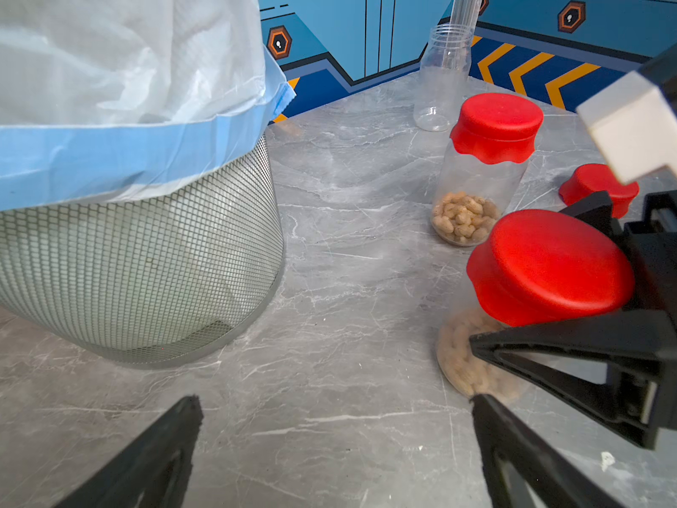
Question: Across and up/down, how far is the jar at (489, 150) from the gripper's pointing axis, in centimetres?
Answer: It's 12.9 centimetres right and 4.9 centimetres up.

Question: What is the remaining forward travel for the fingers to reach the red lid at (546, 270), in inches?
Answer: About 2.4 inches along the axis.

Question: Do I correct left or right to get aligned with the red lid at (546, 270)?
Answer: I'm going with right.

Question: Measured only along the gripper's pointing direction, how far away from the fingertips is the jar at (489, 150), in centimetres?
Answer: About 19.0 centimetres.

